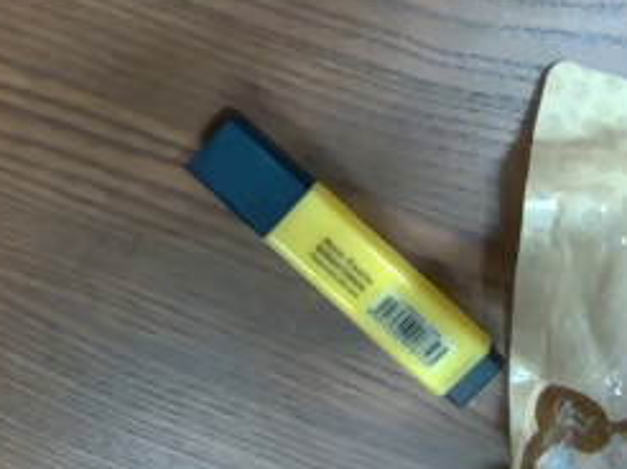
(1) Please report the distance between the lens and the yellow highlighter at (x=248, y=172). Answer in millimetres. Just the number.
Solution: 251
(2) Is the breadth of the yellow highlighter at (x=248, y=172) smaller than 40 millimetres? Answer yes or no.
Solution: yes
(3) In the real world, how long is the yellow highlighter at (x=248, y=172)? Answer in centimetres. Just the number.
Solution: 11.4
